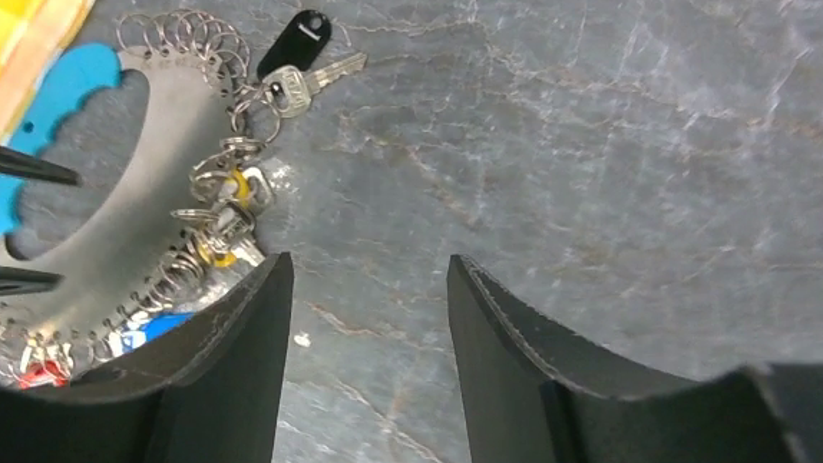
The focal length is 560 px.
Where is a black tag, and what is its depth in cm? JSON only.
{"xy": [304, 36], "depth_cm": 28.2}
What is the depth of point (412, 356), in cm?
26.1
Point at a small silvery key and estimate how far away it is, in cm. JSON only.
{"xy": [291, 86], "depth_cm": 27.9}
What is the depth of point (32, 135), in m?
0.291
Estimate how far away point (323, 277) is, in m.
0.269
